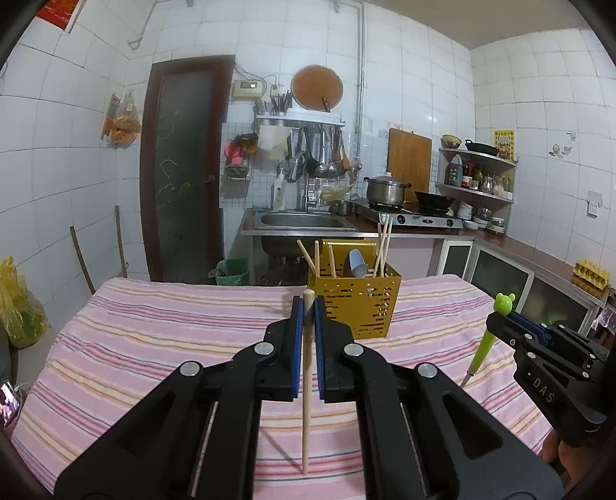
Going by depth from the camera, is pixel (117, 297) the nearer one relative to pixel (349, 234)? Yes.
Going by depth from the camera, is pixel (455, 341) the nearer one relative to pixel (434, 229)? Yes.
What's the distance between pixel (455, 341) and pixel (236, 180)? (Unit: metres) 1.52
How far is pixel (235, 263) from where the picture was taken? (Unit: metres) 1.55
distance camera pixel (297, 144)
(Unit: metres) 1.49
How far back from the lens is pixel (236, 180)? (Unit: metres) 1.52
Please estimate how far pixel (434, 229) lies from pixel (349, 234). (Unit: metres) 0.64
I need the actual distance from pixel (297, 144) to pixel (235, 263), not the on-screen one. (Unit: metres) 0.90
